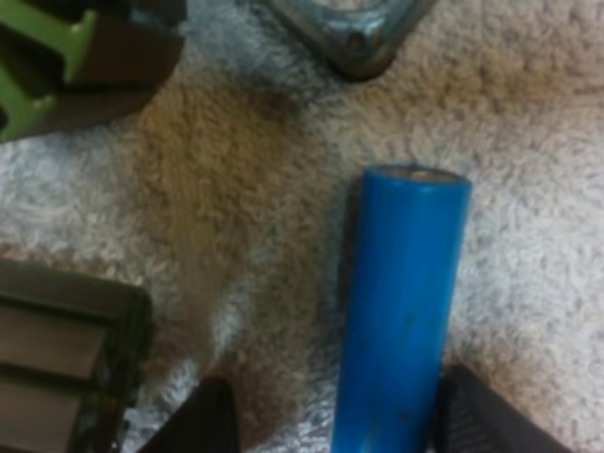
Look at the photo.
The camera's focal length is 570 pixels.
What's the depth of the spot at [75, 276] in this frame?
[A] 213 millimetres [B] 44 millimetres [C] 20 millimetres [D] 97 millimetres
D
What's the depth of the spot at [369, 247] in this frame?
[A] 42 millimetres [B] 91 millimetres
B
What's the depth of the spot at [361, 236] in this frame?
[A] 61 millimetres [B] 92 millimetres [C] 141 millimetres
B
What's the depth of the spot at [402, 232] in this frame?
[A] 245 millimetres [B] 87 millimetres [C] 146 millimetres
B
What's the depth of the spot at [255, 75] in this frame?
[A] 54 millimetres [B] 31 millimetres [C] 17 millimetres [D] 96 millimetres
D
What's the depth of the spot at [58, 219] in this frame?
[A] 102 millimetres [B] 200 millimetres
A
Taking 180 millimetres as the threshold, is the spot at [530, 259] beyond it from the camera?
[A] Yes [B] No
B
